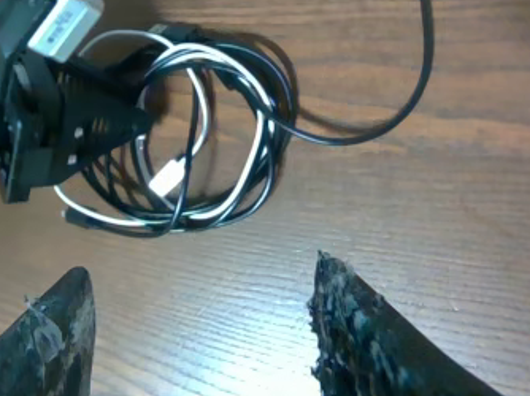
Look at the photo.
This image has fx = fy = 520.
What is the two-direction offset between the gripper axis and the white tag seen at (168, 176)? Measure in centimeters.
left: 1.6, down: 10.2
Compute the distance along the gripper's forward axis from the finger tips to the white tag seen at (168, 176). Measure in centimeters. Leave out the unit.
23.5
